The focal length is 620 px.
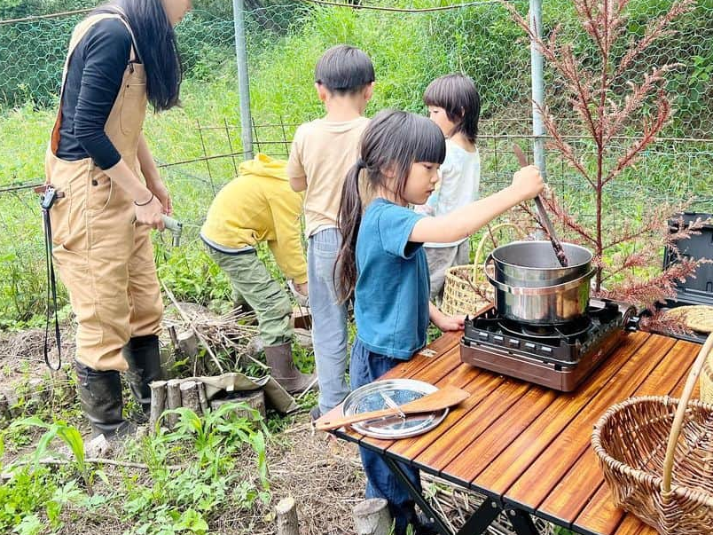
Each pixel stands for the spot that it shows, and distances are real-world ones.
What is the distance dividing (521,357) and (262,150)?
5000mm

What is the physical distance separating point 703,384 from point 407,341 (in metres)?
0.92

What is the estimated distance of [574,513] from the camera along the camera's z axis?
52.9 inches

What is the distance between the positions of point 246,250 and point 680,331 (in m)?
2.07

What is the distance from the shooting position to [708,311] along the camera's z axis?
9.68 feet

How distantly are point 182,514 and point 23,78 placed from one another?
10.1 metres

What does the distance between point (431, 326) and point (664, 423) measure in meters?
2.25

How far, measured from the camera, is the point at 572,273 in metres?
1.78

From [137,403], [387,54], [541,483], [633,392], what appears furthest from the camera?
[387,54]

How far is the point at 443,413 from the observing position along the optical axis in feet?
5.71

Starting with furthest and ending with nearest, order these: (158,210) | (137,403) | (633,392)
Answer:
1. (137,403)
2. (158,210)
3. (633,392)

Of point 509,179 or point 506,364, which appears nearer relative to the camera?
point 506,364

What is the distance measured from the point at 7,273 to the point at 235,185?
2359mm

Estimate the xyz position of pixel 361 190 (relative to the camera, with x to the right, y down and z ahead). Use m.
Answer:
(0.02, -0.28, 2.22)

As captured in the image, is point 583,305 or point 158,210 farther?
point 158,210

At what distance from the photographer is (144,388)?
3.31 m

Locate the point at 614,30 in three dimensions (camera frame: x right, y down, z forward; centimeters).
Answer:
(90, -82, 206)

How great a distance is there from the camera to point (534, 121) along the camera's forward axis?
4209 millimetres

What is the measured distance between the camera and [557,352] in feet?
5.76

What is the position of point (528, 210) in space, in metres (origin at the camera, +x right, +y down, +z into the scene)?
(0.65, -0.21, 2.28)

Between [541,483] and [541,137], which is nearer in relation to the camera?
[541,483]

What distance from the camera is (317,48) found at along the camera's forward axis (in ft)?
27.6

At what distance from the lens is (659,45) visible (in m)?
6.42
